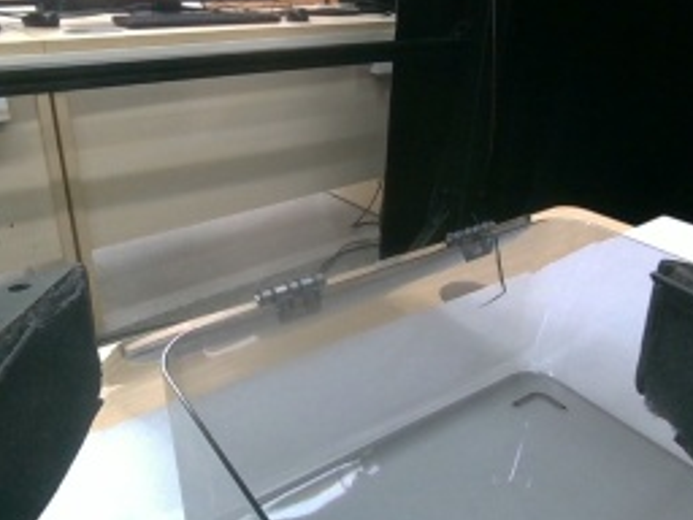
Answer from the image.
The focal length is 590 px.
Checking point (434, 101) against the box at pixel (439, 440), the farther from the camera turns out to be point (434, 101).
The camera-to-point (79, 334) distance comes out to 8.2 centimeters.
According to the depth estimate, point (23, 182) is 121.4 centimeters from the camera.
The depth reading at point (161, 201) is 146.0 centimeters.
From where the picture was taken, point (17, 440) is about 6.7 centimeters away.
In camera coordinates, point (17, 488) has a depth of 6.7 centimeters.
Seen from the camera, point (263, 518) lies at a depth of 13.6 centimeters.
